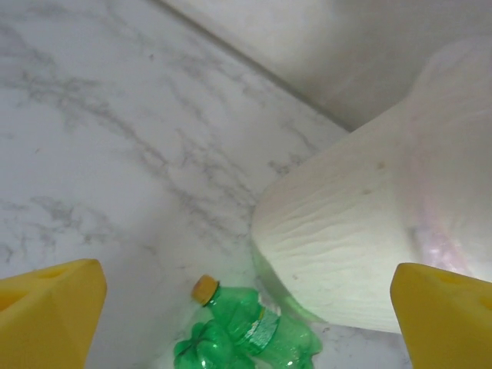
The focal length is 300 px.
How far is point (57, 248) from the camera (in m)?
0.286
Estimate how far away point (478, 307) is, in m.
0.067
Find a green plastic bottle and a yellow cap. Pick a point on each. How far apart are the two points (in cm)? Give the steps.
Green plastic bottle: pixel (282, 341), depth ≈ 32.3 cm
Yellow cap: pixel (205, 287), depth ≈ 32.2 cm
Gap in the image plane ≈ 10.2 cm
Depth gap = 32.3 - 32.2 = 0.1 cm
Distance = √(gap in the image plane² + depth gap²) = √(10.2² + 0.1²) = 10.2 cm
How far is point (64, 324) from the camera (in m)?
0.077
